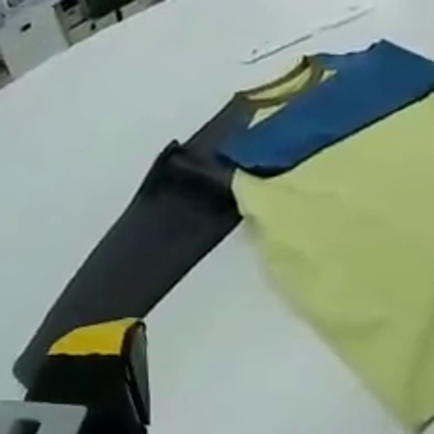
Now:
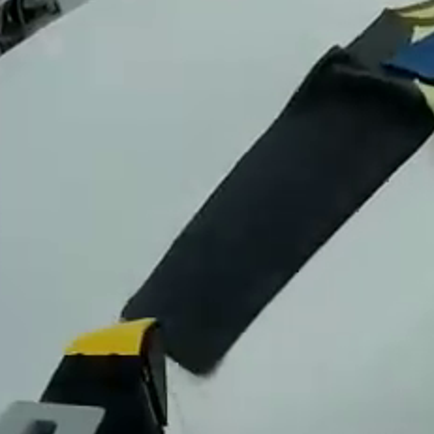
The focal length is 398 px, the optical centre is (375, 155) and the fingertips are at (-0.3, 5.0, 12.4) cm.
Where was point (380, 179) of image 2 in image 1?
[184, 271]
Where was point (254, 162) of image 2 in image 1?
[102, 252]
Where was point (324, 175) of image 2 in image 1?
[146, 264]
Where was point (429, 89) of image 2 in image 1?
[243, 179]
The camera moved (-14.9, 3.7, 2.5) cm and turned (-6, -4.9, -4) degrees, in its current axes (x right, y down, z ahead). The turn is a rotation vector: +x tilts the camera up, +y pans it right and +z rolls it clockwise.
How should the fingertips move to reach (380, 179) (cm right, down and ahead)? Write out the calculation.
Match in image 1: (184, 271)
Lens distortion: too large to triangulate
Depth ~ 30.9 cm
Right of the camera = (x - centre x) * depth / focal length = (380 - 375) * 30.9 / 398 = 0.4 cm
Down from the camera = (y - centre y) * depth / focal length = (179 - 155) * 30.9 / 398 = 1.9 cm
Offset = (right, down, depth) - fingertips = (0.4, 1.9, 30.9) - (-0.3, 5.0, 12.4) = (0.7, -3.1, 18.5) cm
If I closed now, would that point be between the fingertips? no
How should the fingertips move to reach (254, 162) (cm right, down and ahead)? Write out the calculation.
Match in image 1: (102, 252)
Lens distortion: too large to triangulate
Depth ~ 33.0 cm
Right of the camera ~ -10.4 cm
Down from the camera ~ 0.6 cm
Offset = (right, down, depth) - fingertips = (-10.4, 0.6, 33.0) - (-0.3, 5.0, 12.4) = (-10.1, -4.4, 20.6) cm
If I closed now, would that point be between the fingertips? no
